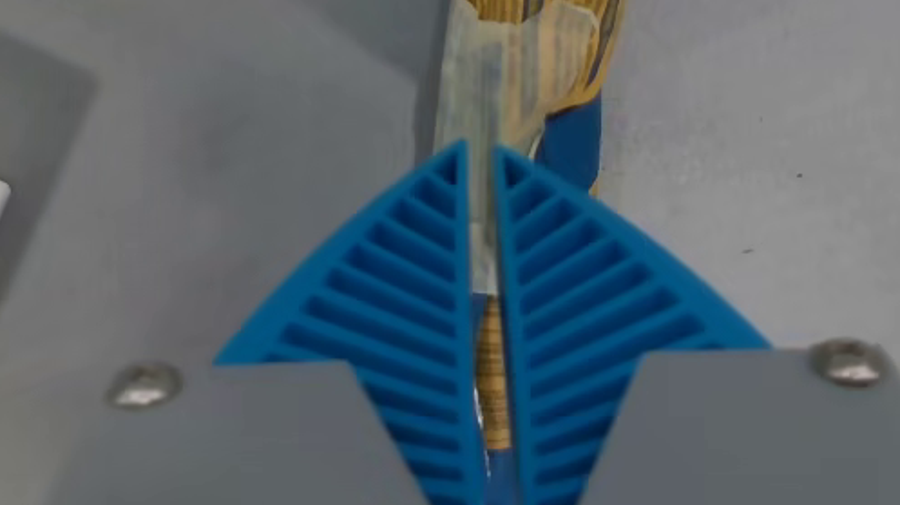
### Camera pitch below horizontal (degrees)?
60

